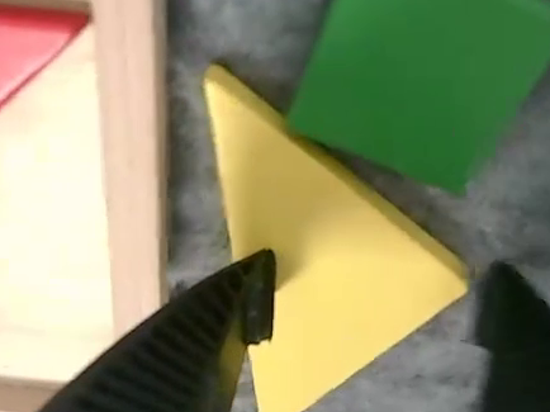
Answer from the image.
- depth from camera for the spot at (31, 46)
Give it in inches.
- approx. 4.0in
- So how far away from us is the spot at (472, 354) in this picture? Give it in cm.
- approx. 14.2cm
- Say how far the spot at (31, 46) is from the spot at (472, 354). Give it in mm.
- approx. 119mm
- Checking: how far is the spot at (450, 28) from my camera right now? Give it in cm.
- approx. 9.1cm
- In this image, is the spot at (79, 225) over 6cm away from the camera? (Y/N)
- Y
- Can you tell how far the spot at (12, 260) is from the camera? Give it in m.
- approx. 0.136m
